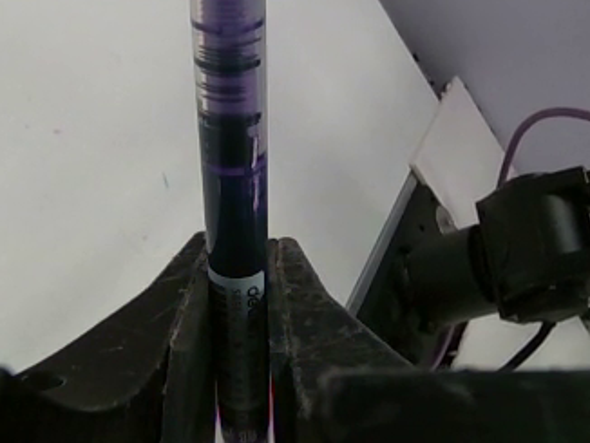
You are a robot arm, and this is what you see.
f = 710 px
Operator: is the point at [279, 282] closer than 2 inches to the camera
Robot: No
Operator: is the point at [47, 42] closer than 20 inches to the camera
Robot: Yes
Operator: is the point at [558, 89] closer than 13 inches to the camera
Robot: No
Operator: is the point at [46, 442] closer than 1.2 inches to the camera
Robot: No
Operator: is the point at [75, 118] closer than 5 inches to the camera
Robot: No
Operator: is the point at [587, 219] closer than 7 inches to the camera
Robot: No
